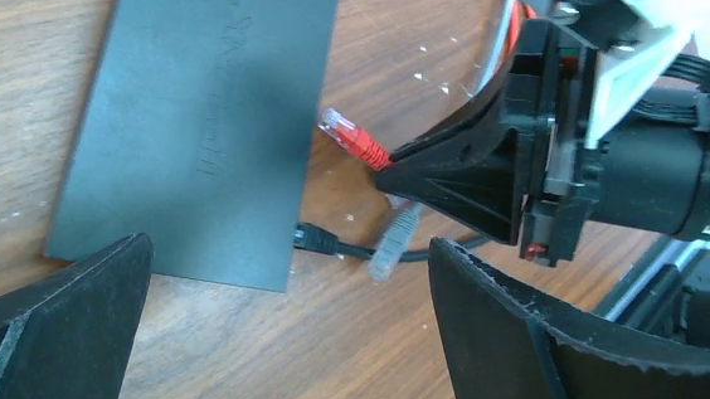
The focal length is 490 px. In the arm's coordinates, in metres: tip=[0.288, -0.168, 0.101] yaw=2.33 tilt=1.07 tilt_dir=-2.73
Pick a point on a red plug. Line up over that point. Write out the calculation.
Red plug: at (345, 132)
Going straight down, the gripper lands at: (209, 241)
Error right in the image ≈ 0.077 m
Error up in the image ≈ 0.055 m
Image right, in the arm's axes = (cos(yaw), sin(yaw)) = (cos(2.33), sin(2.33)) = (-0.688, 0.725)
Image up, in the arm's axes = (-sin(yaw), cos(yaw)) = (-0.725, -0.688)
Move = error right × image right + error up × image up = 0.077 × (-0.688, 0.725) + 0.055 × (-0.725, -0.688) = (-0.093, 0.018) m
Target = tip + move = (0.288, -0.168) + (-0.093, 0.018) = (0.195, -0.150) m
Distance to move = √((-0.093)² + 0.018²) = 0.095 m
Lined up to begin with (within 0.02 m)? 0.095 ≥ 0.02, so no
